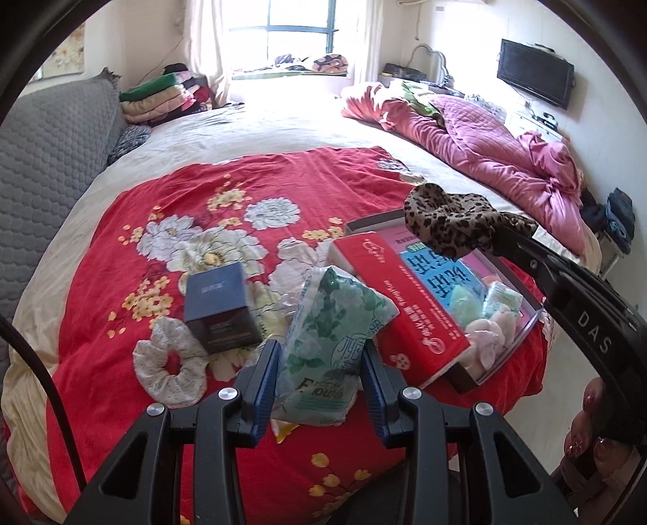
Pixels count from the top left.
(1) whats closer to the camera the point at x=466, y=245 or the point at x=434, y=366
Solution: point at x=466, y=245
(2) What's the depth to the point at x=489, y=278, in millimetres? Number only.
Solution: 337
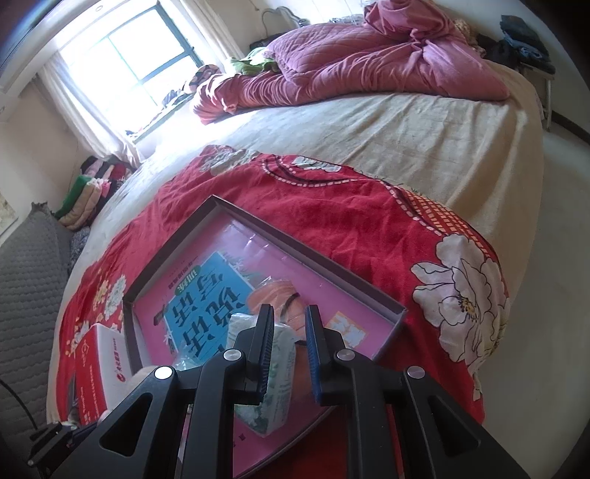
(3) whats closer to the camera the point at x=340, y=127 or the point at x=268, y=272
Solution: point at x=268, y=272
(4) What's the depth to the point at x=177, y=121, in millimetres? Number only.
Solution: 2224
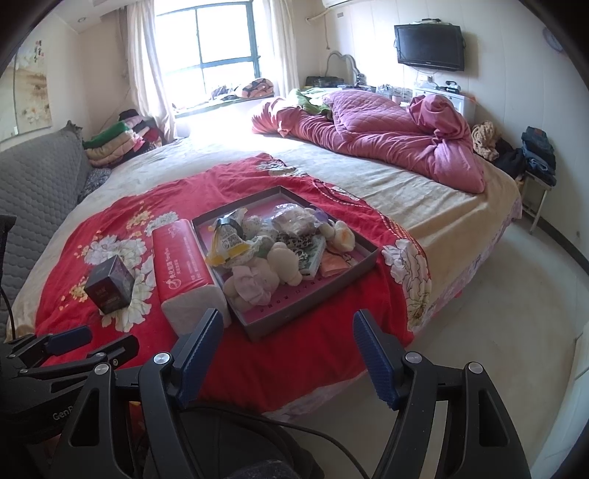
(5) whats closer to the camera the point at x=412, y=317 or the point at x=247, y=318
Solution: point at x=247, y=318
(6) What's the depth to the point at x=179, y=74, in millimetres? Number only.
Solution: 2348
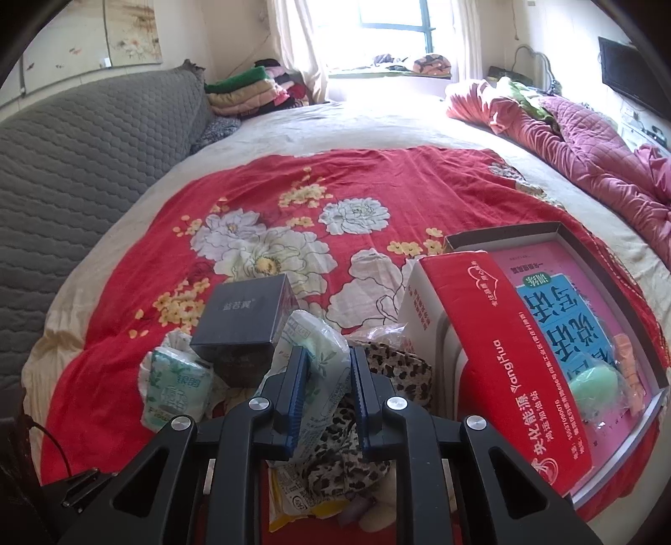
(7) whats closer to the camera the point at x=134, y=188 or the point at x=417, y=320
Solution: point at x=417, y=320
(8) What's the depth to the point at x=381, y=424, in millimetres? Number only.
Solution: 72
